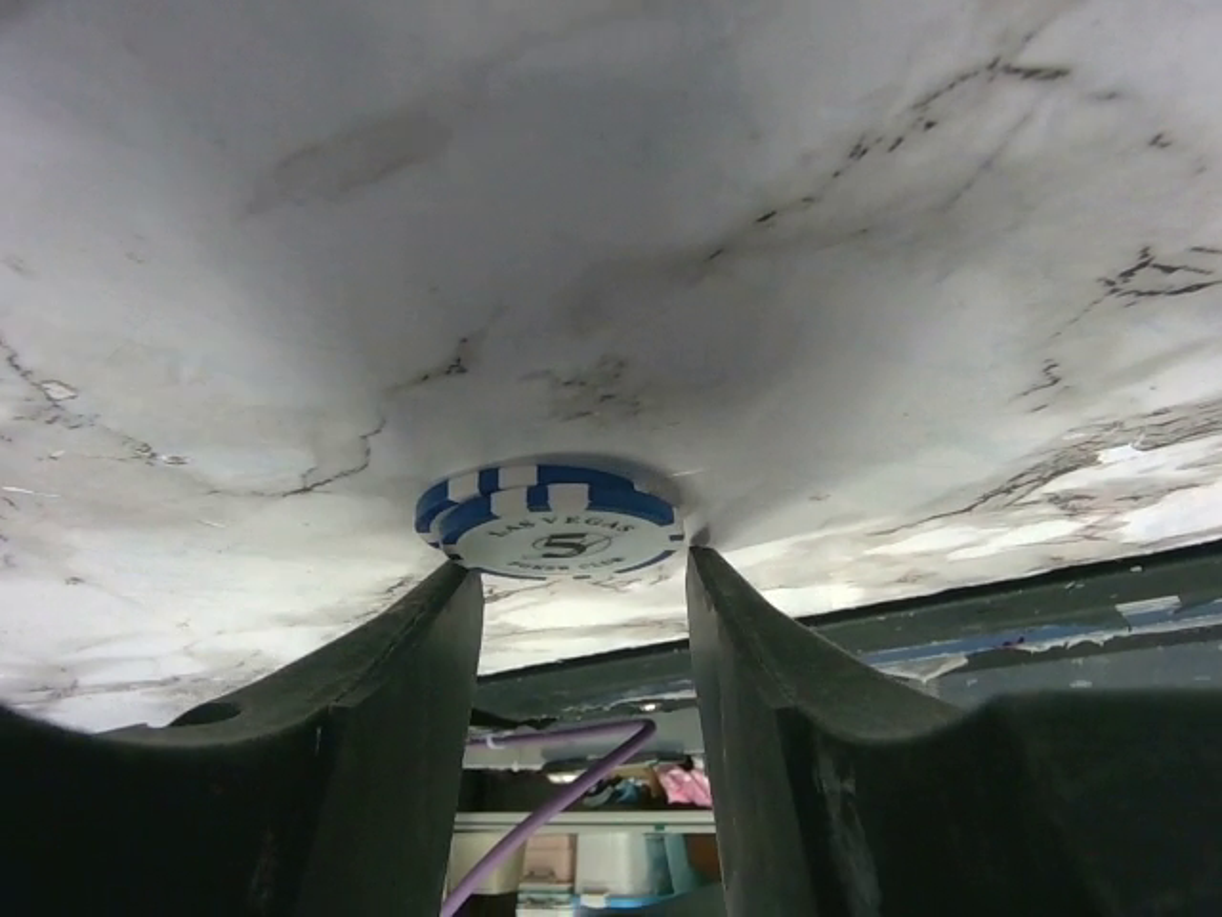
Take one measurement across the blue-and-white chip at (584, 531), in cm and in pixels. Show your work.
True size ≈ 3.8 cm
Opposite edges: (440, 531), (680, 531)
Apparent size = 680 - 440 = 240 px
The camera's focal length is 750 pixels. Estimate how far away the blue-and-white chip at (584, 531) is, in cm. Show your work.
Depth = focal length * true size / apparent size = 750 * 3.8 / 240 = 11.9 cm
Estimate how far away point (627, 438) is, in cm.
10.3
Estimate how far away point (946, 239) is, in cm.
6.8
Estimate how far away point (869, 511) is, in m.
0.135
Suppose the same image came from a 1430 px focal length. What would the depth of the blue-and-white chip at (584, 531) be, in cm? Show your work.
Depth = focal length * true size / apparent size = 1430 * 3.8 / 240 = 22.6 cm
